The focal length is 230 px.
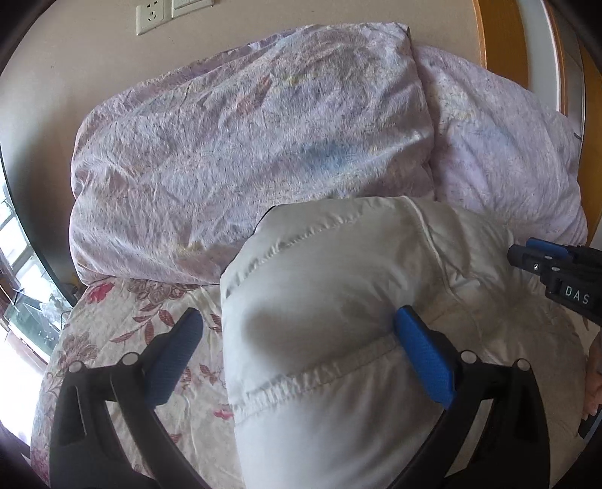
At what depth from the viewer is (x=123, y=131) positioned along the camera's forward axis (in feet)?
0.769

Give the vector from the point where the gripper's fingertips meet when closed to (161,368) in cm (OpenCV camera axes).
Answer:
(-5.0, 1.0, -6.6)

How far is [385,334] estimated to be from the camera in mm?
96

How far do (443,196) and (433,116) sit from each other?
11.3cm

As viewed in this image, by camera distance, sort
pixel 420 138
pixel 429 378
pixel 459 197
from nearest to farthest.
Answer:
pixel 429 378, pixel 420 138, pixel 459 197

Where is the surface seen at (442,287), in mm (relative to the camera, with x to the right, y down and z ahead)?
(76, 22, 106)

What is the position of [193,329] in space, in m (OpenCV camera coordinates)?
(-0.050, 0.039, 0.095)

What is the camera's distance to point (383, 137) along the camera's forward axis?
0.226 metres

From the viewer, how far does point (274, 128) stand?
0.235 m

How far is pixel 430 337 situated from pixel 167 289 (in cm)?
31.5

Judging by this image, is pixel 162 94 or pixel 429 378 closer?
pixel 429 378

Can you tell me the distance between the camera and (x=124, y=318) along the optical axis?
24.2 cm

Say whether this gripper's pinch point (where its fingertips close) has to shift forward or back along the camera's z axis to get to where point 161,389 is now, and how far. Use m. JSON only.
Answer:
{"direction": "back", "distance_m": 0.071}

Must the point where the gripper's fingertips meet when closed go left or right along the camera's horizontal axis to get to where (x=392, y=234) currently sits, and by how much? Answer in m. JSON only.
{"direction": "right", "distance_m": 0.048}

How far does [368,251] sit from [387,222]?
2.2 cm

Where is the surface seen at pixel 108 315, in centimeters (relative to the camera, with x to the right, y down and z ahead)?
(-28.3, 10.3, 24.3)

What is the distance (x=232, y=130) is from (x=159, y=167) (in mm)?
118

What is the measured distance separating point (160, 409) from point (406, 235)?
0.258 meters

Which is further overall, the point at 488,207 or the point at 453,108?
the point at 488,207

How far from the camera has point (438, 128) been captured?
244 millimetres

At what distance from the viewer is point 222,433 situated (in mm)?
142

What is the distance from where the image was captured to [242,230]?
244mm

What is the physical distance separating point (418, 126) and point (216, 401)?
0.368 meters

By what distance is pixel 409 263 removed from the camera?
108 mm

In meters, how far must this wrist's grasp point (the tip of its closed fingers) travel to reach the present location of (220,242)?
0.151

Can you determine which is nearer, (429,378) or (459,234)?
(429,378)

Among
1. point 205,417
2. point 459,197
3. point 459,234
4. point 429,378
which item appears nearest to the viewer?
point 429,378
